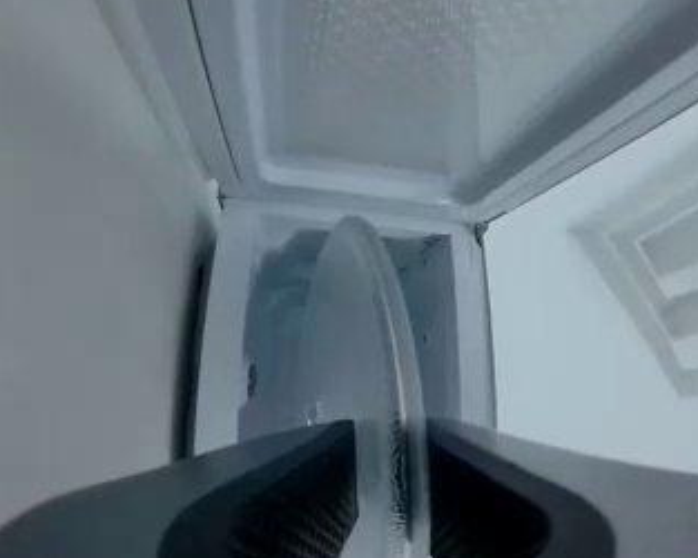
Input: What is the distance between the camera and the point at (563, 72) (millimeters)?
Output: 110 mm
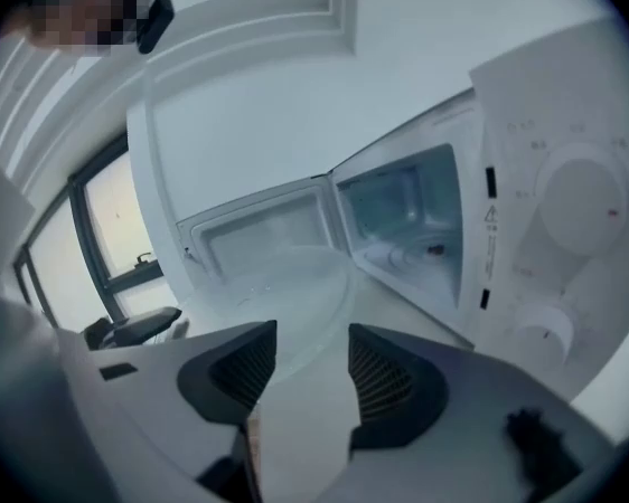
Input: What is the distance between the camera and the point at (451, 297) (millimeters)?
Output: 186 mm
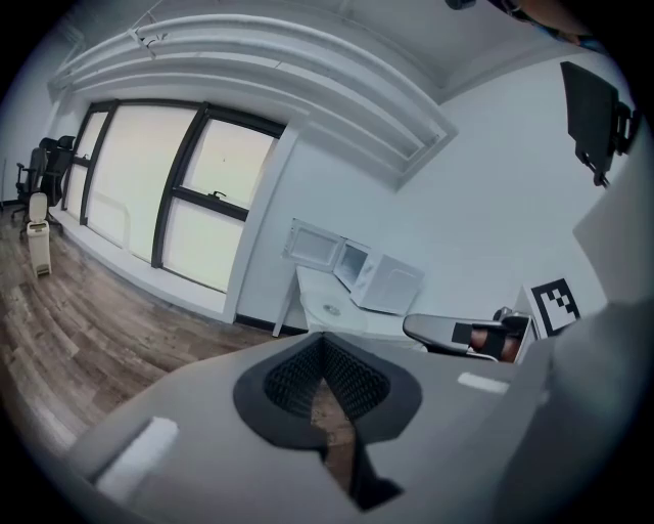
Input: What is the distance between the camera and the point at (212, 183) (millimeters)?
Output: 1120 mm
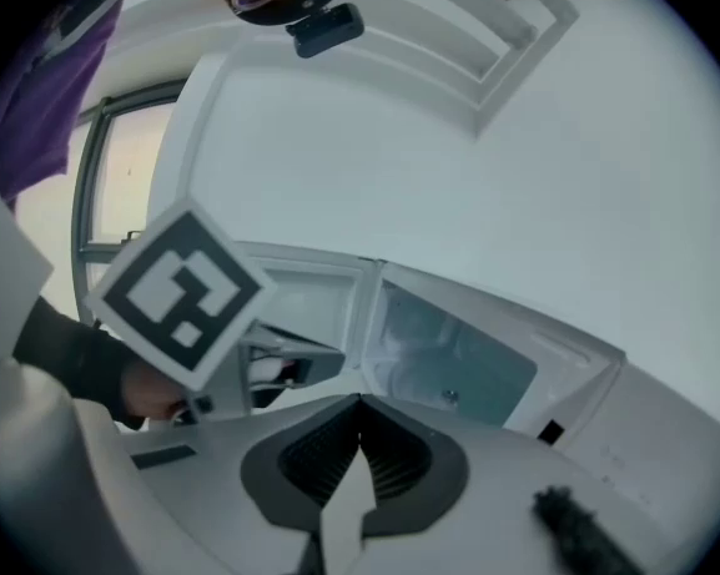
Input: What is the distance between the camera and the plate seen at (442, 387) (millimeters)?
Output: 328 mm
